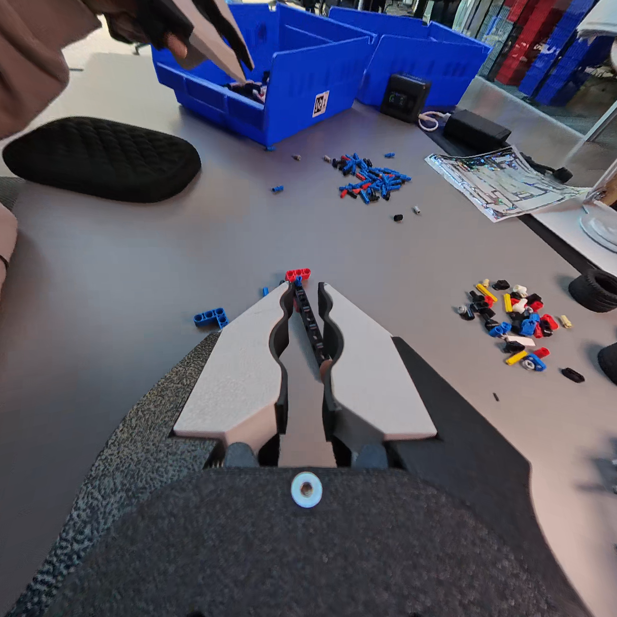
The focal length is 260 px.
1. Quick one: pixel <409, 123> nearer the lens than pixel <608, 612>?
no
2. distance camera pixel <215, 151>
352 millimetres
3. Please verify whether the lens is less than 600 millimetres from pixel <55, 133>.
yes
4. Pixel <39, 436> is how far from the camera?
149 millimetres
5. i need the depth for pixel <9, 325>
182 millimetres
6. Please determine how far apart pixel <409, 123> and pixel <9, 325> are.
643 millimetres
